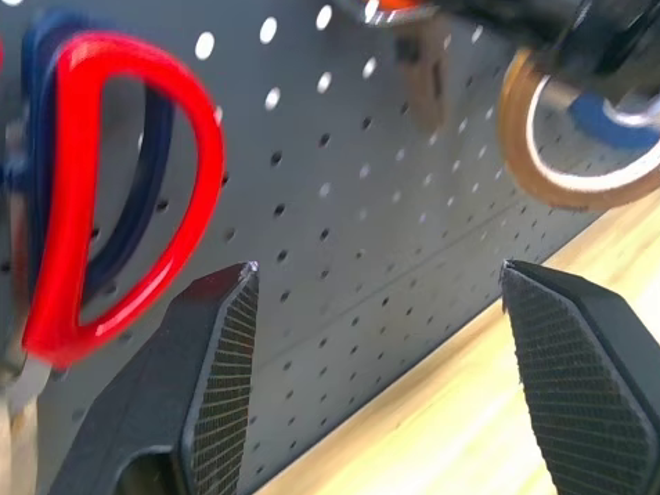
A string stretched from the spot at (217, 275) to the spot at (310, 313) would measure 17cm.
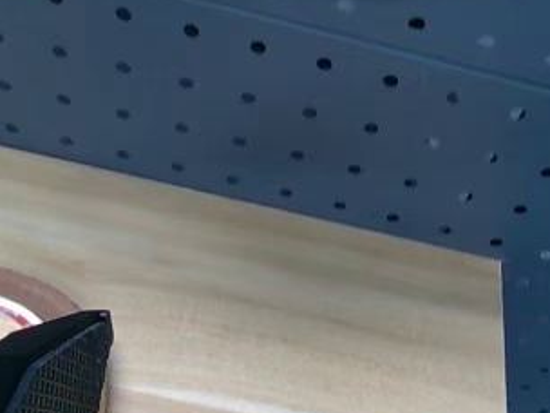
A string stretched from the spot at (40, 192) to the spot at (254, 363) would measure 11cm.
